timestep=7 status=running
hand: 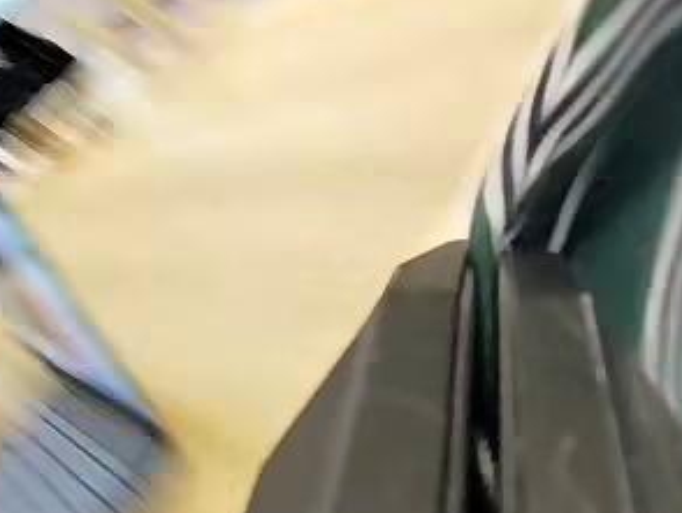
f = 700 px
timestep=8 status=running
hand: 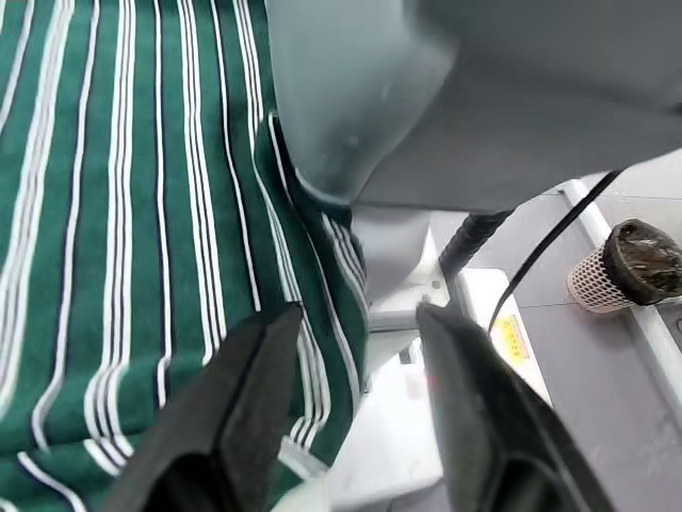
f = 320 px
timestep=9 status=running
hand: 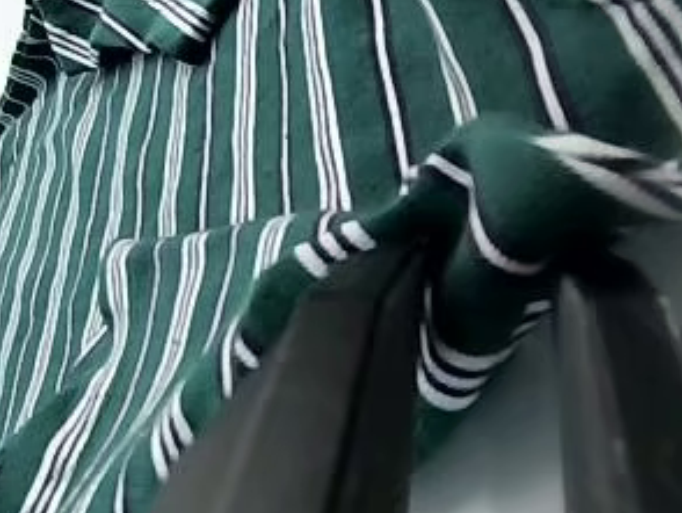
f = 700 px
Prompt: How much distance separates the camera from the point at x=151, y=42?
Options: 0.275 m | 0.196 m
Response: 0.275 m

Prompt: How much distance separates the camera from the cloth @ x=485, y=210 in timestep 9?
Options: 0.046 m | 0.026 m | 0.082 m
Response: 0.082 m

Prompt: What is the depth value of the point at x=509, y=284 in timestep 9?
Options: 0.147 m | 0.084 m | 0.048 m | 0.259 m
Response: 0.084 m

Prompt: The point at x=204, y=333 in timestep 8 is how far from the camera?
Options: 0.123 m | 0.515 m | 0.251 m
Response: 0.123 m

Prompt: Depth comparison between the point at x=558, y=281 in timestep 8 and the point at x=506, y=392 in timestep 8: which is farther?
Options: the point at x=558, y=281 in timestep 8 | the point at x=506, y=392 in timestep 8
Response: the point at x=558, y=281 in timestep 8

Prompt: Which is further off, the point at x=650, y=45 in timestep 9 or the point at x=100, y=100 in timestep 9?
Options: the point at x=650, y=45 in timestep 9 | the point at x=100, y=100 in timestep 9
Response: the point at x=100, y=100 in timestep 9

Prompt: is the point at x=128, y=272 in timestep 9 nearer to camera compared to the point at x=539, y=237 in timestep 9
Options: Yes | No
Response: No

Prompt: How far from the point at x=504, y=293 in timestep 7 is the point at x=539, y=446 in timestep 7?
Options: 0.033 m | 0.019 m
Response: 0.019 m

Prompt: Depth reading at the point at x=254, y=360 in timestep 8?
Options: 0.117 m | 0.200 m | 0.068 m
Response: 0.068 m

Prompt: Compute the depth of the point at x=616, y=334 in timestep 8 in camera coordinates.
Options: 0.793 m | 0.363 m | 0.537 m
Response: 0.793 m

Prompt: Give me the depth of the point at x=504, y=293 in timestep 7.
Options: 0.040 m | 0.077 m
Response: 0.077 m

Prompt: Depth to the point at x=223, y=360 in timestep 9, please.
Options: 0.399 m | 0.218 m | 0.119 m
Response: 0.119 m

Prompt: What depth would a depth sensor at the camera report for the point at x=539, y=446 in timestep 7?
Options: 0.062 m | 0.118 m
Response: 0.062 m

